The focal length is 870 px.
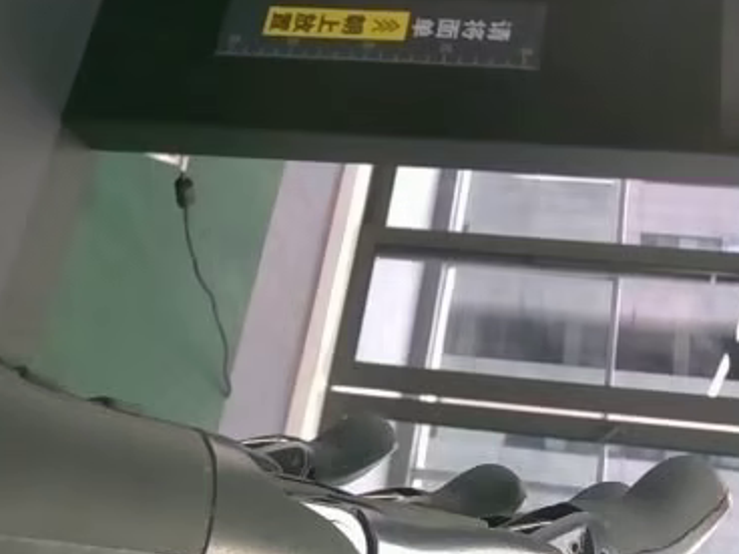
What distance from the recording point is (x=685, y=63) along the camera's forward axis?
496 millimetres

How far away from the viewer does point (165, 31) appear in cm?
58.7

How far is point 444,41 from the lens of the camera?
538mm

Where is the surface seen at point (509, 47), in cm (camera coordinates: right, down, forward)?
(8.7, -14.2, 52.7)

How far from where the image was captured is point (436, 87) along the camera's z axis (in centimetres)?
52.7

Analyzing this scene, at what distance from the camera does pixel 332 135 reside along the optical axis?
20.87 inches

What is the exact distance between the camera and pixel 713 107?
483mm

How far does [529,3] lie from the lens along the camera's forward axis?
536 mm

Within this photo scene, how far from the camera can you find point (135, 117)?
0.566 m

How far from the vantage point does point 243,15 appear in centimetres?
57.8

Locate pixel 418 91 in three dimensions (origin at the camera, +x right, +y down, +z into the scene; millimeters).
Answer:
(32, -114, 529)

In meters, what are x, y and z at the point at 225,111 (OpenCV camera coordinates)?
(-0.087, -0.103, 0.553)
